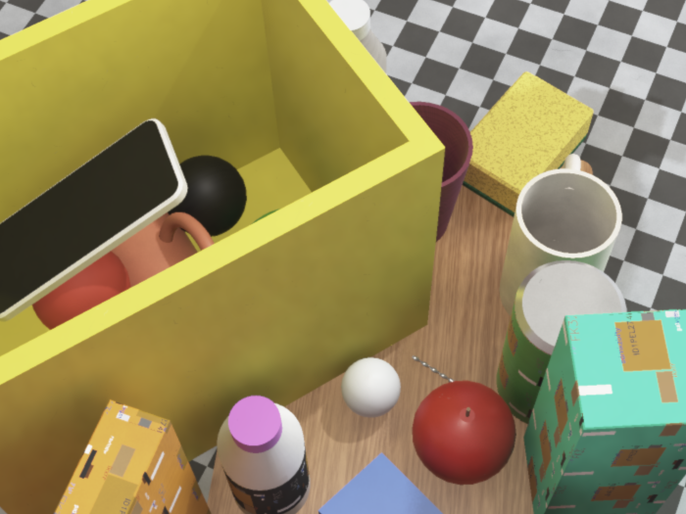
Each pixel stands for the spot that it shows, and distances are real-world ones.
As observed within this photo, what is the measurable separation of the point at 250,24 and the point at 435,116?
0.14 m

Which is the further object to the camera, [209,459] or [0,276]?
[209,459]

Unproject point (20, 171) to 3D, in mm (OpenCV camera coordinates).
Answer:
(-209, -55, 720)

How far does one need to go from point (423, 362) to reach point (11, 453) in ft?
0.97

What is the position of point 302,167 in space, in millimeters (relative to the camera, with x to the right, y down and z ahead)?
(-30, -67, 834)

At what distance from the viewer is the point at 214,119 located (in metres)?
0.79

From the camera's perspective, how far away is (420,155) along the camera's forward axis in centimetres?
59.7

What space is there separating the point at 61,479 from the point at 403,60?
0.44 metres

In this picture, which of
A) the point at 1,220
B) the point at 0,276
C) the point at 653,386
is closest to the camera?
the point at 653,386

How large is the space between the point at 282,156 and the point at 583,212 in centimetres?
24.0

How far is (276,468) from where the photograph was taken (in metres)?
0.65

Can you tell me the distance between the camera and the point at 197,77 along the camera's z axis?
0.74 meters

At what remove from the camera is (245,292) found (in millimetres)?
603

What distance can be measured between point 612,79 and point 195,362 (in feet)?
1.46

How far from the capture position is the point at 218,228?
758mm

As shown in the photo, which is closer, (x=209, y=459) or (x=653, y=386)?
(x=653, y=386)

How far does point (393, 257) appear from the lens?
0.67 meters

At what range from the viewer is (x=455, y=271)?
0.81 m

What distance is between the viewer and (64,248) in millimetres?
682

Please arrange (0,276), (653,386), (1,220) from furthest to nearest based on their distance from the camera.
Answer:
(1,220) > (0,276) > (653,386)

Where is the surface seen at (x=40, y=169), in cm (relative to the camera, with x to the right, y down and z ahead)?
(-19.8, -5.7, 73.0)

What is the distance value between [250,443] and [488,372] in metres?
0.21
